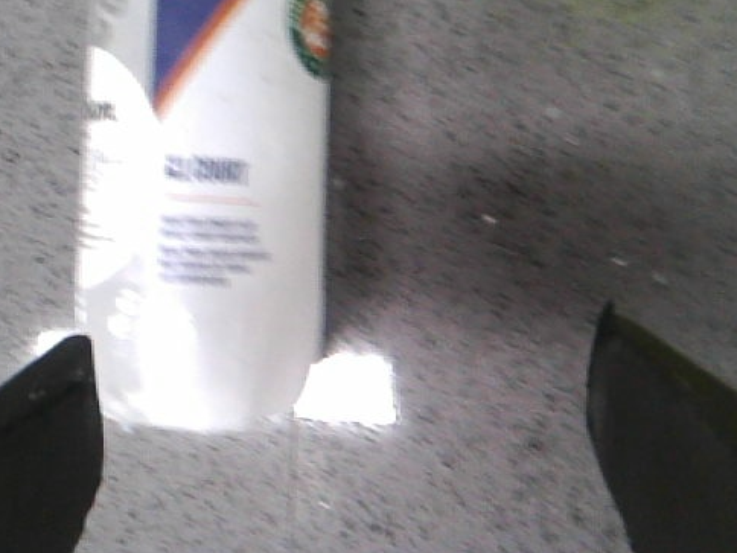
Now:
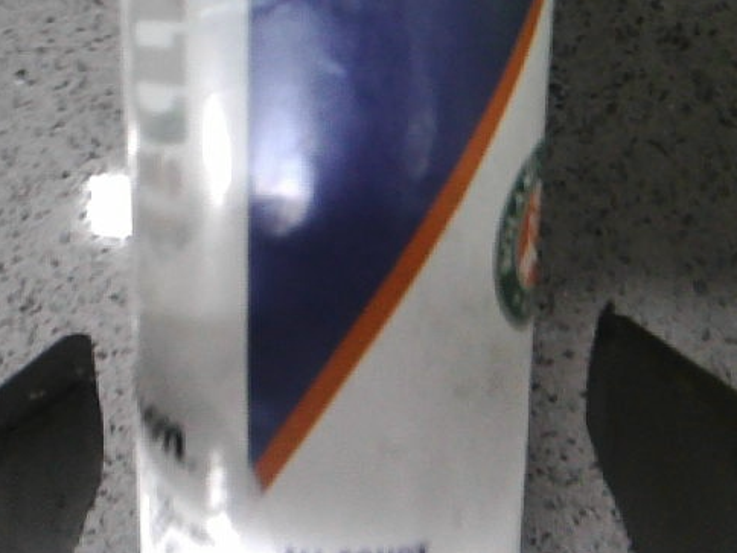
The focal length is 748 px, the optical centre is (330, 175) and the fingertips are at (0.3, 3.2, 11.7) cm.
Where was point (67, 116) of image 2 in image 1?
[54, 27]
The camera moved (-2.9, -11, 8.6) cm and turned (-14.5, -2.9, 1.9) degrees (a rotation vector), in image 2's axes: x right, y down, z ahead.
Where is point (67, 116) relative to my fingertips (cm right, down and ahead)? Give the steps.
Match in image 1: (54, 27)
Lens distortion: small
With the camera's turn undone = (54, 27) rotated by (14.5, 2.9, -1.9) degrees = (67, -170)
Disparity in y = -170 - 116 = -286 px
Pixels from centre = -170 - 175 = -345 px
Depth = (focal length × move down - pixels from centre × move ahead) / disparity = (748 × (-11) - (-345) × 8.6) / (-286) = (-8228 - (-2967)) / (-286) = -5261 / (-286) = 18.4 cm
Right of the camera = (x - centre x) × depth / focal length = (67 - 330) × 18.4 / 748 = -6.5 cm
Down from the camera = (y - centre y) × depth / focal length = (116 - 175) × 18.4 / 748 = -1.5 cm
Offset = (right, down, depth) - fingertips = (-6.5, -1.5, 18.4) - (0.3, 3.2, 11.7) = (-6.8, -4.7, 6.7) cm
Between the fingers? no
